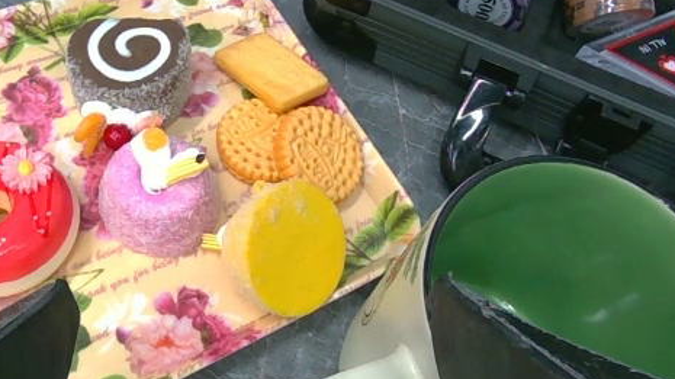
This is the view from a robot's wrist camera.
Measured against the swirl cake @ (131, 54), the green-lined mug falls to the right in the image.
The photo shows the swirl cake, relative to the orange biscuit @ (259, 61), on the left.
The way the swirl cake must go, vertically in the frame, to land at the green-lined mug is down.
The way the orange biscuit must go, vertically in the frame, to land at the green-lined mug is down.
